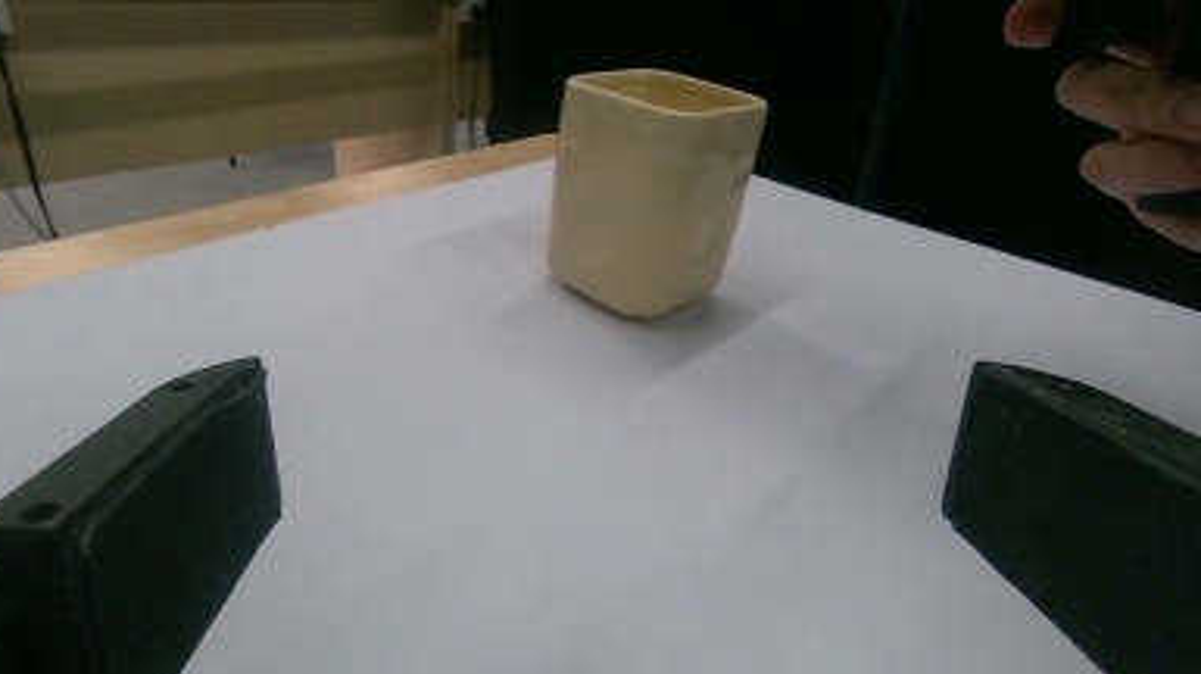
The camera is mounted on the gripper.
Determine whether the cup at <662, 132> is narrower than 200 mm.
A: Yes
B: No
A: Yes
How far back from the lens is the cup at <662, 132>?
A: 306 mm
B: 1260 mm
C: 621 mm
D: 151 mm
A: 306 mm
